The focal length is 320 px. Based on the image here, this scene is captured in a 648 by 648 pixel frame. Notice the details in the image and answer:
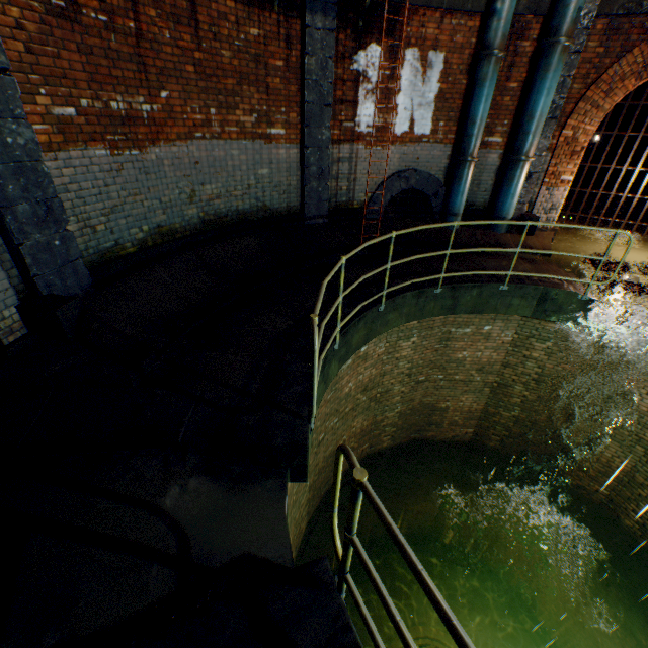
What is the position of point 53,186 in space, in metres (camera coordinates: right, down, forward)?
(-3.11, -1.58, 3.72)

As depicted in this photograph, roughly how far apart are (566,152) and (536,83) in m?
1.83

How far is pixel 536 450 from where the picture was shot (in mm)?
8586

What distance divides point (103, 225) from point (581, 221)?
15.1 m

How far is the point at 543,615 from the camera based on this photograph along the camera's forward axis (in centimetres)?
998

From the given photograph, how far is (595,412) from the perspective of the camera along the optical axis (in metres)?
7.27

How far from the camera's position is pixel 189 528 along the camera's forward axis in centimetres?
267

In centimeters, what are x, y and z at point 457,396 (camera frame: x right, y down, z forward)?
(346, 188, 843)

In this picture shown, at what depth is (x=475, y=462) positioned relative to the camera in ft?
31.6

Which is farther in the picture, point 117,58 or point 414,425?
point 414,425

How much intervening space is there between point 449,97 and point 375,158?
2.13 meters

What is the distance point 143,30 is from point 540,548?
1472 centimetres

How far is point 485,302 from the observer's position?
665 cm

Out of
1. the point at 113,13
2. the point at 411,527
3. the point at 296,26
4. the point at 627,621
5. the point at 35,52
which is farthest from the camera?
the point at 411,527

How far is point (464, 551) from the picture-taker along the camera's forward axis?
38.6ft

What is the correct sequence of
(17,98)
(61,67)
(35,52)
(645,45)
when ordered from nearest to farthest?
(17,98), (35,52), (61,67), (645,45)

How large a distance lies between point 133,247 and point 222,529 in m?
4.37

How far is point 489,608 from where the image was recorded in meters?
10.7

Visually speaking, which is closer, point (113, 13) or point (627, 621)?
point (113, 13)

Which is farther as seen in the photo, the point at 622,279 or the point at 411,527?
the point at 411,527

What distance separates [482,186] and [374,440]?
7387 millimetres

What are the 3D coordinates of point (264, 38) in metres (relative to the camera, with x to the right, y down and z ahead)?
(-1.05, -5.06, 5.75)

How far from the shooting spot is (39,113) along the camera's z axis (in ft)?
11.9
